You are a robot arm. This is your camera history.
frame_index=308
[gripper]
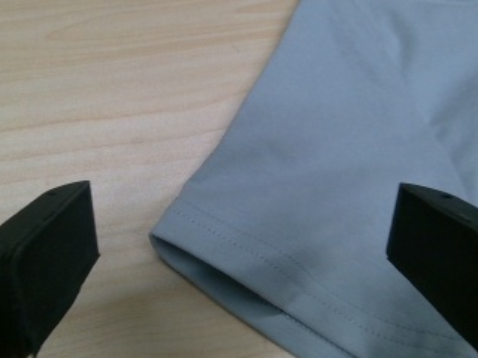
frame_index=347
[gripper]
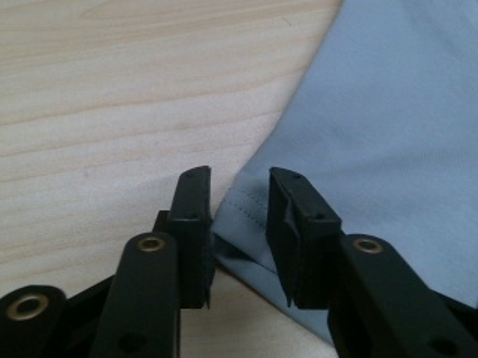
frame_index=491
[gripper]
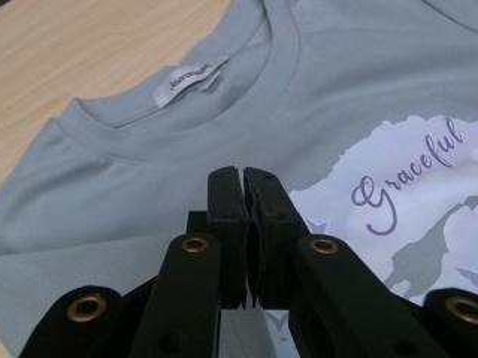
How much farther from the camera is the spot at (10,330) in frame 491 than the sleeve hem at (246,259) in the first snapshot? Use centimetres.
3.0cm
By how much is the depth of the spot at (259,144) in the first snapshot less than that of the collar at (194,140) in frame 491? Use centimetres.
4.0cm
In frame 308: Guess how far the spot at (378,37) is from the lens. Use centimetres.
19.2cm
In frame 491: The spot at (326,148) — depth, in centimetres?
19.1cm
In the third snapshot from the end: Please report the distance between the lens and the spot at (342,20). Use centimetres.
19.2cm
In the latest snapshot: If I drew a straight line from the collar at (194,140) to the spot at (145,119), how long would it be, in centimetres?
3.5cm
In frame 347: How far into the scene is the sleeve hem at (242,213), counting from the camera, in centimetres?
9.9cm
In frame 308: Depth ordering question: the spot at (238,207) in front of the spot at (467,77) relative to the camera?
yep
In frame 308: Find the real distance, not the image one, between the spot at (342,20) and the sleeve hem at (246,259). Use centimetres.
15.0cm
